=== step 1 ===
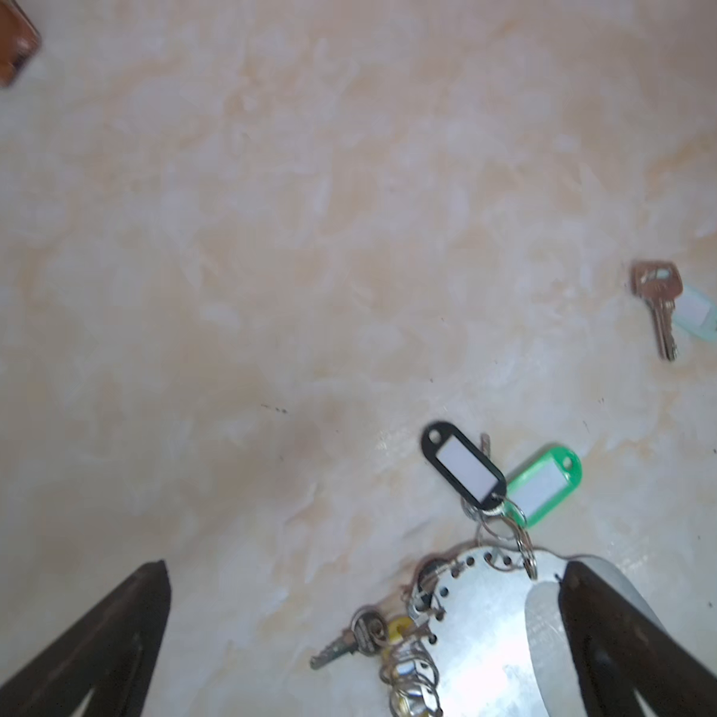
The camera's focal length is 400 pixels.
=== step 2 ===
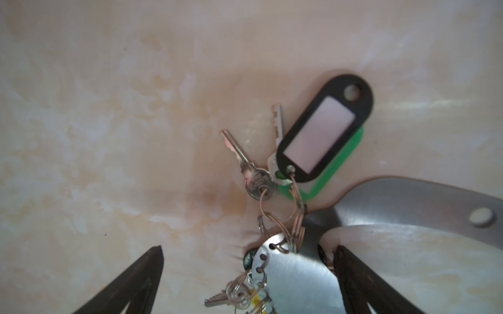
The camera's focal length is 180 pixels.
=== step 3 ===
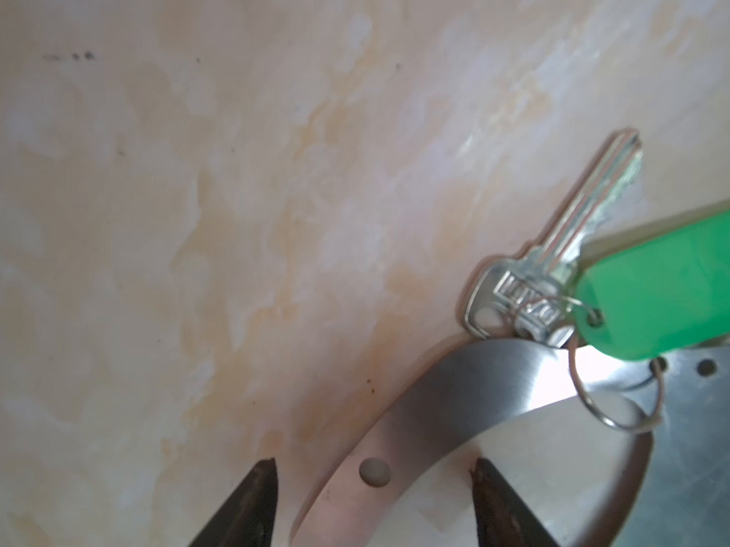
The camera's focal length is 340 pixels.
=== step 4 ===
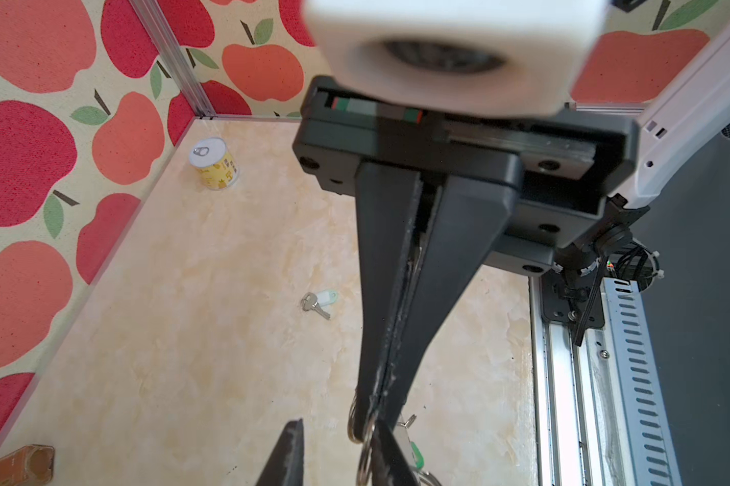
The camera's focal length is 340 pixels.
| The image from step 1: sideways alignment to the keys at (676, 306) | Right by 18.0 centimetres |
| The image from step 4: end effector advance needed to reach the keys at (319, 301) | 36.6 centimetres |
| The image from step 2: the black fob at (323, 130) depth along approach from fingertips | 1.6 centimetres |
